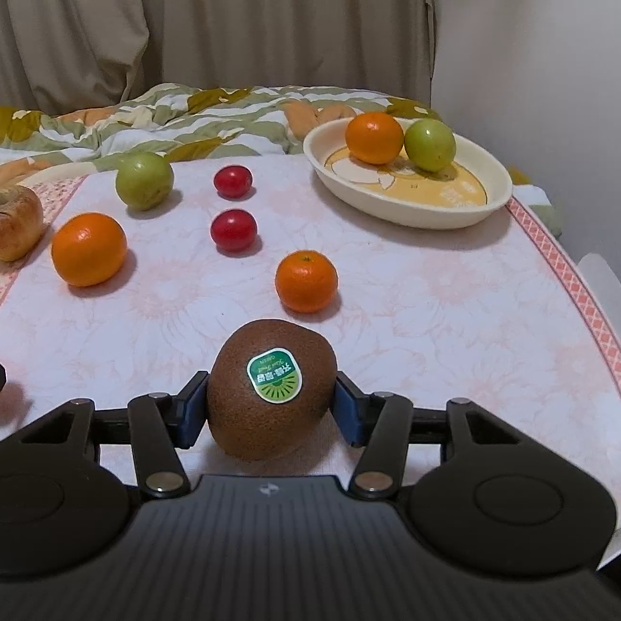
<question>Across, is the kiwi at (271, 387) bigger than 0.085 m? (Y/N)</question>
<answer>N</answer>
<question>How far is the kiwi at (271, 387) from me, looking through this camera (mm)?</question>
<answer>About 116 mm</answer>
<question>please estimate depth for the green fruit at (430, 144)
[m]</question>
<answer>About 0.297 m</answer>
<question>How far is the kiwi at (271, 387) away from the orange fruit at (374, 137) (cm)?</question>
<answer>About 28.3 cm</answer>
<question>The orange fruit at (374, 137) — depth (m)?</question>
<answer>About 0.307 m</answer>
